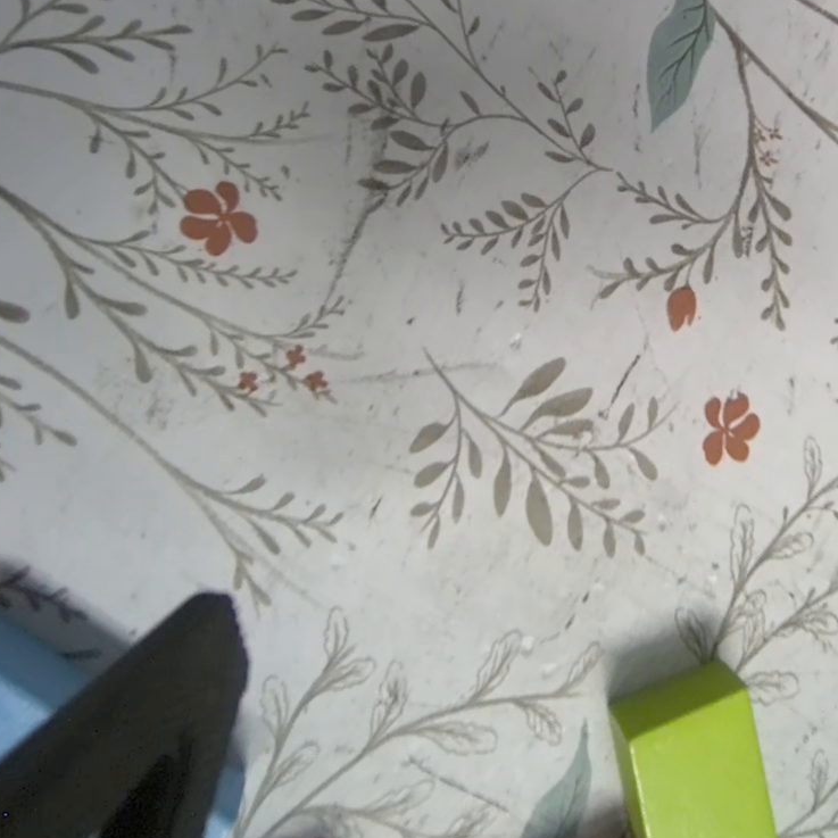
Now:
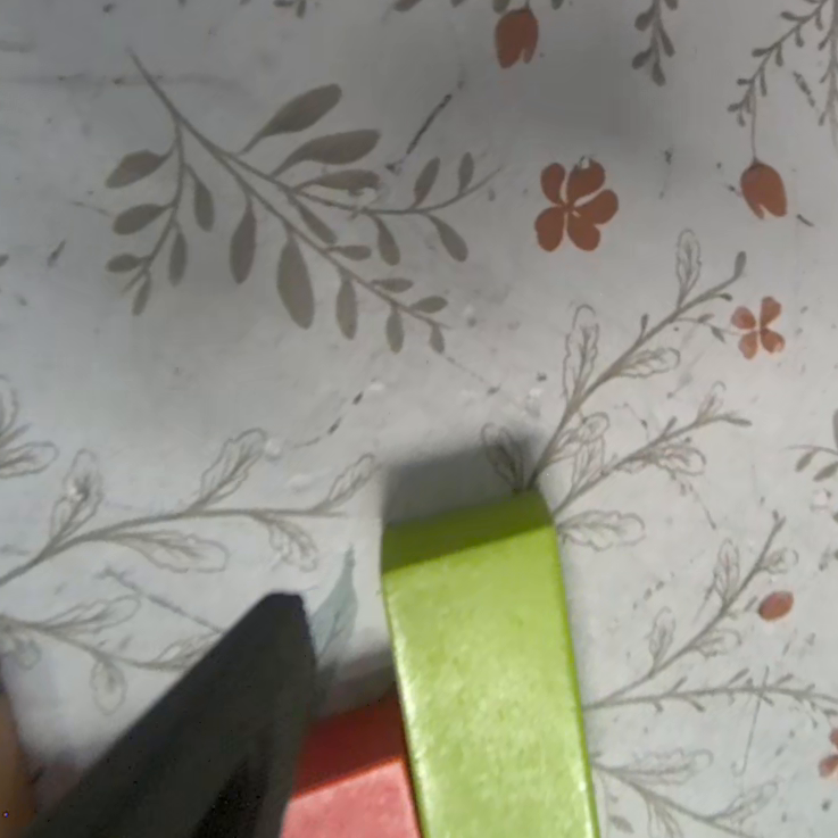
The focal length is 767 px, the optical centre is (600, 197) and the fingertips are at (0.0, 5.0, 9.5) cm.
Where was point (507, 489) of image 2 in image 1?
[696, 661]
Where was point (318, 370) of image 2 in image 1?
[557, 577]
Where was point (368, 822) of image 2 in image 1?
out of view
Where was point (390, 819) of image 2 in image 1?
out of view
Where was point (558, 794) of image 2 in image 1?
out of view
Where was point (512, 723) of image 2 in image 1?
out of view
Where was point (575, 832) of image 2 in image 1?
out of view
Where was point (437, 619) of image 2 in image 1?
[669, 774]
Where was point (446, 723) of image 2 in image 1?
out of view
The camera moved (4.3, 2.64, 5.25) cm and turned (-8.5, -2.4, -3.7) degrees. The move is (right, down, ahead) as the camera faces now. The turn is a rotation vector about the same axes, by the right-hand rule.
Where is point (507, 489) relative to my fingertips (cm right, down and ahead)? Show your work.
Same point in image 1: (696, 661)
Lens distortion: small
With the camera's turn undone = (696, 661) rotated by (8.5, 2.4, 3.7) degrees = (696, 525)
Parallax in x = 696 - 507 = 189 px
Pixels from centre = 696 - 600 = 96 px
Depth = (focal length · move right - pixels from centre · move ahead) / parallax = (767 · 4.3 - 96 · 5.25) / 189 = (3298.1 - 504) / 189 = 2794.1 / 189 = 14.8 cm
Right of the camera ≈ -1.8 cm
Down from the camera ≈ 5.3 cm
Offset = (right, down, depth) - fingertips = (-1.8, 5.3, 14.8) - (0.0, 5.0, 9.5) = (-1.8, 0.3, 5.3) cm
Is that point where the fingertips would close? no
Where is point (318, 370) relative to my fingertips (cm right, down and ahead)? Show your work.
Same point in image 1: (557, 577)
Lens distortion: small
With the camera's turn undone = (557, 577) rotated by (8.5, 2.4, 3.7) degrees = (571, 441)
Parallax in x = 571 - 318 = 253 px
Pixels from centre = 571 - 600 = -29 px
Depth = (focal length · move right - pixels from centre · move ahead) / parallax = (767 · 4.3 - (-29) · 5.25) / 253 = (3298.1 - (-152.25)) / 253 = 3450.35 / 253 = 13.6 cm
Right of the camera ≈ -5.0 cm
Down from the camera ≈ 2.9 cm
Offset = (right, down, depth) - fingertips = (-5.0, 2.9, 13.6) - (0.0, 5.0, 9.5) = (-5.0, -2.1, 4.1) cm
Is that point where the fingertips would close? no
